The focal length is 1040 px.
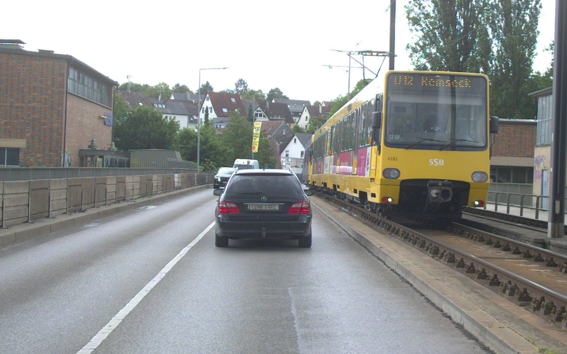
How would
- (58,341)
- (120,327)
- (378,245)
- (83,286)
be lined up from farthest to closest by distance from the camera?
(378,245) > (83,286) > (120,327) > (58,341)

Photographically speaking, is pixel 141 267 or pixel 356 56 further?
pixel 356 56

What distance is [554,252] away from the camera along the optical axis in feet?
61.1

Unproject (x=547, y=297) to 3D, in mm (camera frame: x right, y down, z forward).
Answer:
(2809, 1274, 11109)

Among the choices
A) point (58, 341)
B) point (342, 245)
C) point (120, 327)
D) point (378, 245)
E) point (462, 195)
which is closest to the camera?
point (58, 341)

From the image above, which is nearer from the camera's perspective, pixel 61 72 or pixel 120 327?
pixel 120 327

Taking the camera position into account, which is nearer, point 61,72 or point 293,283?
point 293,283

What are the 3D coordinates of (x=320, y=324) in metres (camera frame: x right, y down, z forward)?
(0.37, 1.45, 10.29)

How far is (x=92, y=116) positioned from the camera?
3133 inches

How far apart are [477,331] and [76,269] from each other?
303 inches

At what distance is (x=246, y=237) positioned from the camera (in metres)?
17.9

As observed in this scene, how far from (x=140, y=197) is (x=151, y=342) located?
29.8 meters

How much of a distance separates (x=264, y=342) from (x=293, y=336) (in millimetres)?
411

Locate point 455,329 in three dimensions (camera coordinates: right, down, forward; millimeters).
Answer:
(1650, 1455, 10013)

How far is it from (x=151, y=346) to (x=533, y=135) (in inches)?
2582

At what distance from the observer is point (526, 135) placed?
2827 inches

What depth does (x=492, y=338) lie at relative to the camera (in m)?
8.72

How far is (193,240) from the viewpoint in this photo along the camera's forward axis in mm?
21629

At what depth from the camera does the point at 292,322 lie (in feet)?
34.3

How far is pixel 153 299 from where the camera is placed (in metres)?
12.1

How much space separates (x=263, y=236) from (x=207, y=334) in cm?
814

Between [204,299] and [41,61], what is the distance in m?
62.9

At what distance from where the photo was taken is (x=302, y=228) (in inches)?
706
